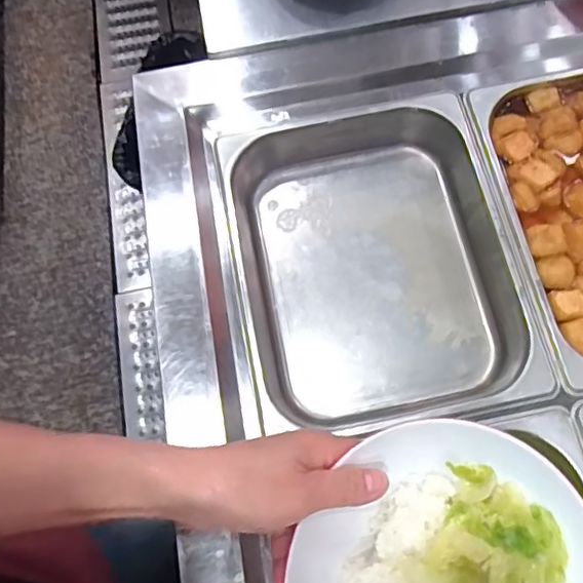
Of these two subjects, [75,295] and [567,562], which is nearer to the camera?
[567,562]

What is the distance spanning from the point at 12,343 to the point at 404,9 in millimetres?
1138

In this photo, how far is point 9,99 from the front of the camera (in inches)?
62.52

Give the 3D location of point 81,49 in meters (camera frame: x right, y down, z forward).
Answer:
(-0.551, -0.637, 1.583)

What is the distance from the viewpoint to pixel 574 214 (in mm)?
575

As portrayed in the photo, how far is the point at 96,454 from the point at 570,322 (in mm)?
412

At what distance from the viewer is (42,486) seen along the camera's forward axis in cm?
34.8

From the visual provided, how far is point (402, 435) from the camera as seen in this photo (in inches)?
15.87

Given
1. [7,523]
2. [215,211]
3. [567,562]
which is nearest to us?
[7,523]

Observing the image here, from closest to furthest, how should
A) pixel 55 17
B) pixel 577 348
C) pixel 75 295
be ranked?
pixel 577 348 → pixel 75 295 → pixel 55 17

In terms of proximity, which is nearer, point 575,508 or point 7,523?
point 7,523

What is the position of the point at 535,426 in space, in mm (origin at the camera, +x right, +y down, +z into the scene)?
(205, 113, 512)

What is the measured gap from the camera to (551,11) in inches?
24.06

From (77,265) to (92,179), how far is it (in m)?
0.213

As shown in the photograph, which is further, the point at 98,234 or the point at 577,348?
the point at 98,234

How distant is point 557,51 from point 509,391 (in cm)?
36.1

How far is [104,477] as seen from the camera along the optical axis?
35.4 cm

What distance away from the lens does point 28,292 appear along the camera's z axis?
140.9 cm

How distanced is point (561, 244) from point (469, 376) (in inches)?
6.02

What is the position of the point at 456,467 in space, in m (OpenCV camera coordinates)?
(0.110, 0.116, 0.411)

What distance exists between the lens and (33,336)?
4.541 ft

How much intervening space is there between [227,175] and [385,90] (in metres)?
0.187

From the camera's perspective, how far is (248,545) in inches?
19.70
